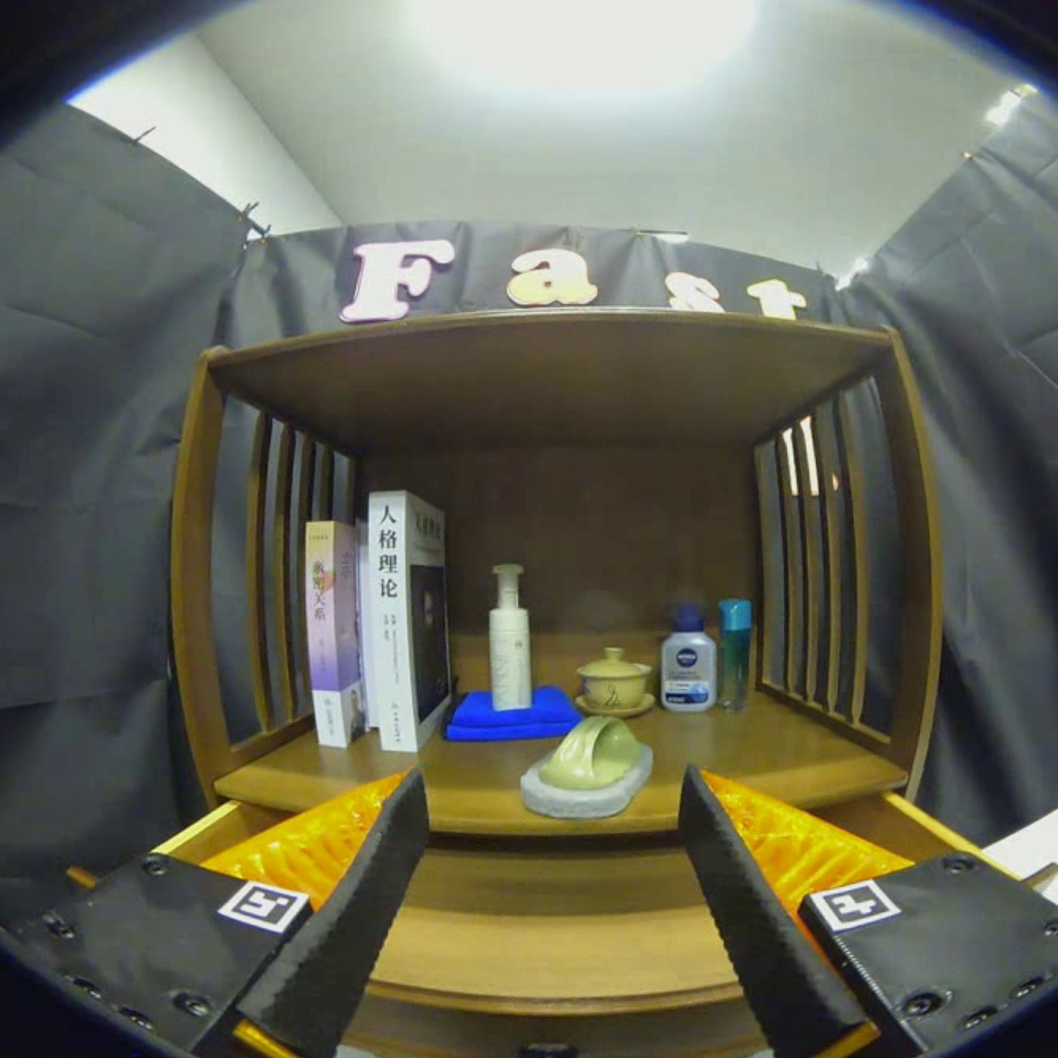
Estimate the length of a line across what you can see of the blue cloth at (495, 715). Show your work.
Physical size ≈ 12.3 cm
Edges: (452, 718), (575, 710)
Size in pixels = √((575 − 452)² + (718 − 710)²) = 123 px
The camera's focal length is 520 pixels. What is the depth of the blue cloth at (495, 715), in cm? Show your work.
Distance from the camera = focal length × physical size / size in pixels = 520 × 12.3 / 123 = 52.0 cm
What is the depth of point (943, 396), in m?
0.98
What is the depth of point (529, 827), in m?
0.30
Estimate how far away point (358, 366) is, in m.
0.36
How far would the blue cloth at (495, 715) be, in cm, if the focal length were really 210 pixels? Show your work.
Distance from the camera = focal length × physical size / size in pixels = 210 × 12.3 / 123 = 21.0 cm
